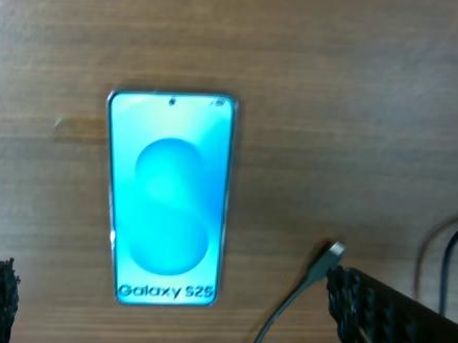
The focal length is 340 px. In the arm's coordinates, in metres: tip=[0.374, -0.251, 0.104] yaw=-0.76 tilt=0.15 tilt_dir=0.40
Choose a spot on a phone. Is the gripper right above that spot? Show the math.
Phone: at (171, 128)
Going straight down, the gripper lands at: (167, 162)
Gap right in the picture ≈ 0.003 m
Gap up in the picture ≈ 0.020 m
Picture right, in the arm's axes = (cos(yaw), sin(yaw)) = (cos(-0.76), sin(-0.76)) = (0.725, -0.689)
Picture up, in the arm's axes = (-sin(yaw), cos(yaw)) = (0.689, 0.725)
Move = gap right * picture right + gap up * picture up = 0.003 * (0.725, -0.689) + 0.020 * (0.689, 0.725) = (0.016, 0.012) m
Target = tip + move = (0.374, -0.251) + (0.016, 0.012) = (0.390, -0.239) m
Length of the move = sqrt(0.016^2 + 0.012^2) = 0.02000 m
Lined up (within 0.02 m)? 0.02000 >= 0.02, so no
